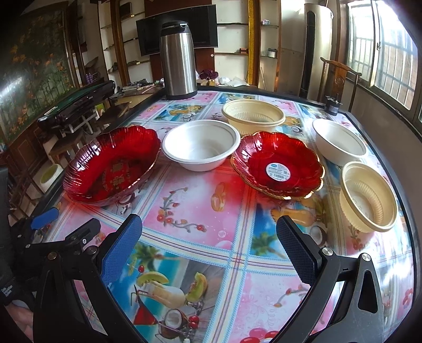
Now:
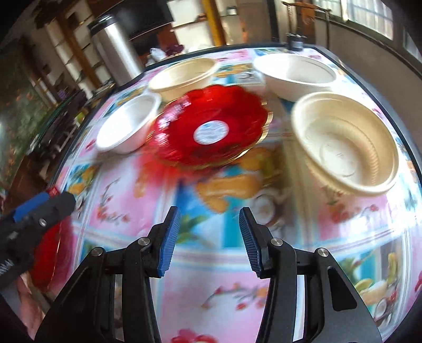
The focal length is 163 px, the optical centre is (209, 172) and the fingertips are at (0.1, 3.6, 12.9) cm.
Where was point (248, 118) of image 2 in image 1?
[306, 169]
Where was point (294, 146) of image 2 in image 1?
[333, 196]
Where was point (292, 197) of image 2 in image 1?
[332, 230]
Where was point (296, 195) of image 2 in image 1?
[334, 229]
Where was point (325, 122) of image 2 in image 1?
[354, 183]
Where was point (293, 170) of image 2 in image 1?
[333, 212]
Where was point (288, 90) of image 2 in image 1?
[332, 153]
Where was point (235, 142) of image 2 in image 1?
[297, 184]
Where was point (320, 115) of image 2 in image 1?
[352, 178]
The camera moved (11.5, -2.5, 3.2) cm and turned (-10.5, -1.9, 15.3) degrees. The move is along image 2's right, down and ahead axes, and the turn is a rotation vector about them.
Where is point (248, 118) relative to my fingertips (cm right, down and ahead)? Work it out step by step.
Same point in image 1: (306, 169)
Lens distortion: too large to triangulate
Depth ≈ 20.3 cm
Right of the camera ≈ 5.1 cm
Down from the camera ≈ -7.1 cm
Offset = (right, down, depth) - fingertips = (5.1, -7.1, 20.3) - (0.1, 3.6, 12.9) = (5.0, -10.7, 7.4) cm
Is that point where the fingertips would close? no
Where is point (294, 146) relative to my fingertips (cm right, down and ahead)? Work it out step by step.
Same point in image 1: (333, 196)
Lens distortion: too large to triangulate
Depth ≈ 17.7 cm
Right of the camera ≈ 10.4 cm
Down from the camera ≈ -3.2 cm
Offset = (right, down, depth) - fingertips = (10.4, -3.2, 17.7) - (0.1, 3.6, 12.9) = (10.3, -6.8, 4.8) cm
Is that point where the fingertips would close? no
